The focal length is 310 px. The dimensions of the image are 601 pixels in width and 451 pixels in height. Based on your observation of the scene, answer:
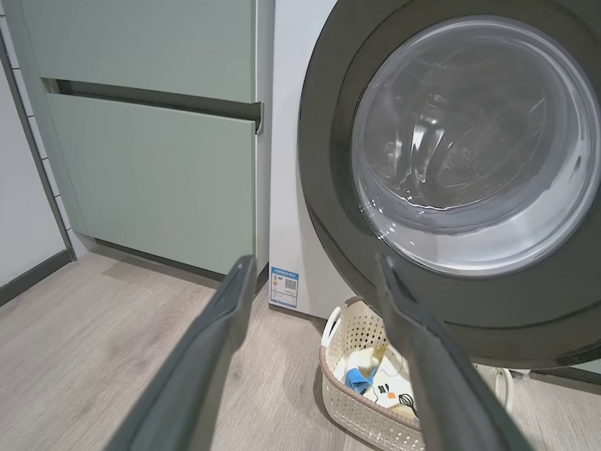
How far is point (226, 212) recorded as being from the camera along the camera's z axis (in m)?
0.673

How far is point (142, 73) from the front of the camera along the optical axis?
0.572m

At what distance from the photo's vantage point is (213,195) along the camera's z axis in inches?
26.00

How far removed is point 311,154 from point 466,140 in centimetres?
24.2

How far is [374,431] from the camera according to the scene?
1.573ft

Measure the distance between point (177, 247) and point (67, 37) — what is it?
1.609 ft

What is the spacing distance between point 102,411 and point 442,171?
2.474ft

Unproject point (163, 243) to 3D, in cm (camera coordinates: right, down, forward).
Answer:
(-34.8, 4.6, 80.3)

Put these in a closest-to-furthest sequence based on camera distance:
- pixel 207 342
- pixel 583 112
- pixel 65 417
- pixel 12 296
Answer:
pixel 207 342, pixel 583 112, pixel 65 417, pixel 12 296

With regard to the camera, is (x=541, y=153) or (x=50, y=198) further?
(x=50, y=198)

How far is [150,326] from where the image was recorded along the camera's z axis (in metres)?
0.767

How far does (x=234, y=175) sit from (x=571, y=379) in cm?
85.6

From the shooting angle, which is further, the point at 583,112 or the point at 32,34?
the point at 32,34

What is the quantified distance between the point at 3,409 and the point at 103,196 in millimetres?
478

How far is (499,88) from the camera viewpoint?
0.407 meters

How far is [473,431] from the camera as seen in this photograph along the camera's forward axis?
5.0cm

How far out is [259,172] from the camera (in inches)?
23.65

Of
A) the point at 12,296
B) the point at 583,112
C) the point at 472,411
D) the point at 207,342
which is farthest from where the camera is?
the point at 12,296

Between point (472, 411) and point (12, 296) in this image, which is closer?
point (472, 411)

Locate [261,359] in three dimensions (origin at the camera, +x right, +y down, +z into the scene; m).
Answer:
(-0.085, 0.293, 0.683)

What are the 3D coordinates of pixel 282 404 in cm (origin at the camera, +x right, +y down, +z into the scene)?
(-3.5, 34.3, 59.6)

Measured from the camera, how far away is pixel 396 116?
18.79 inches

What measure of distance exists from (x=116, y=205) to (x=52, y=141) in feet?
0.708
